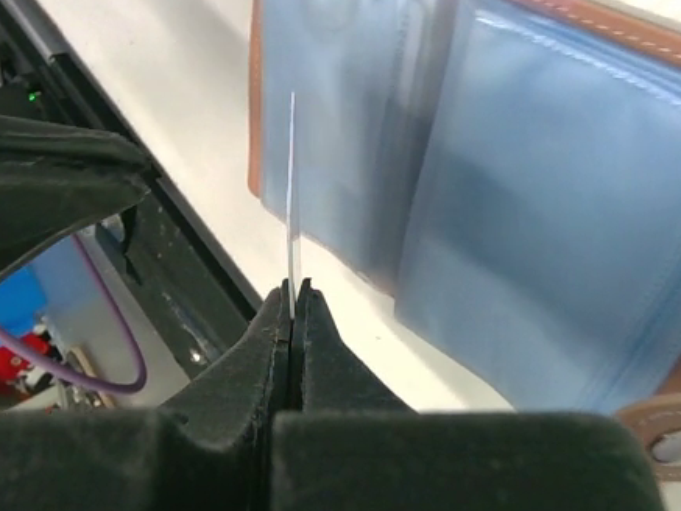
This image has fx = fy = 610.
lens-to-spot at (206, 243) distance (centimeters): 31.1
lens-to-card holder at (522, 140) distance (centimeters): 12.7
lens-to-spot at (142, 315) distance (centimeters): 44.1
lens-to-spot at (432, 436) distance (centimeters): 3.4
